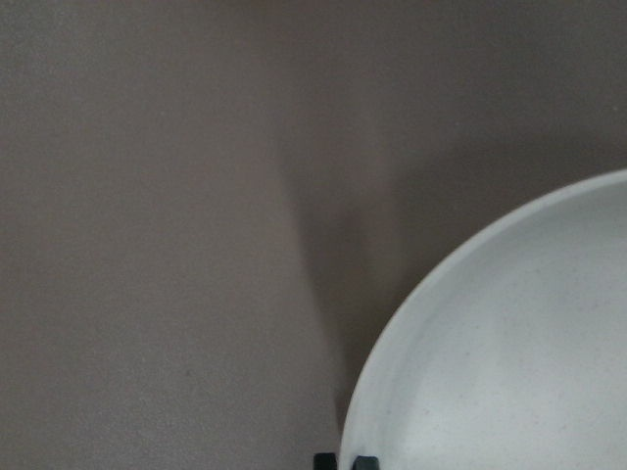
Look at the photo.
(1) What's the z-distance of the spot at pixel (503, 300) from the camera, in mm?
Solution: 156
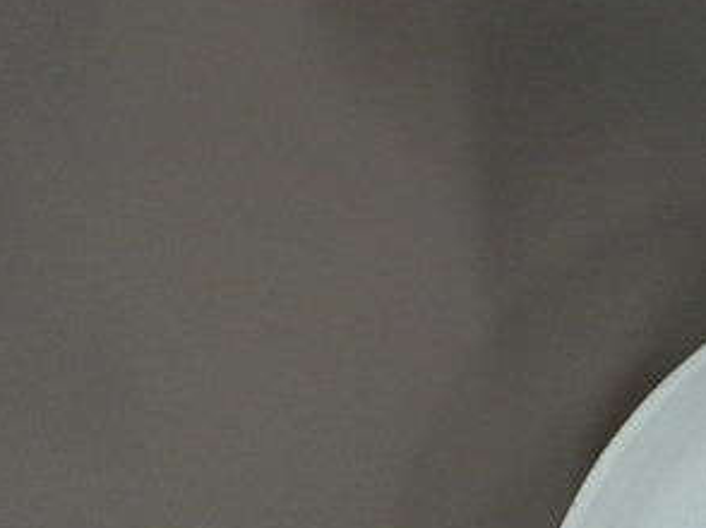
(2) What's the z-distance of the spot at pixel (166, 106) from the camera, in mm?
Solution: 234
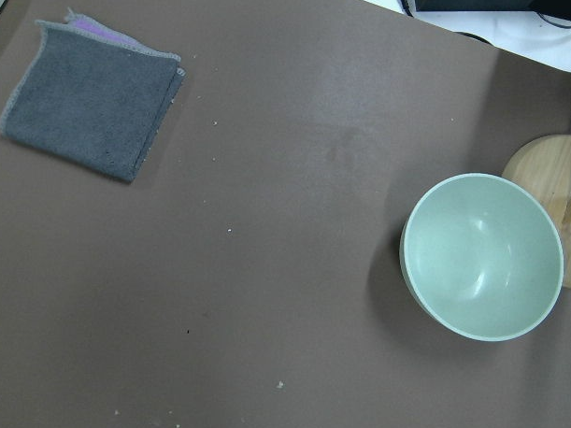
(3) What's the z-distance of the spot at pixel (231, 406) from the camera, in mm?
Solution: 357
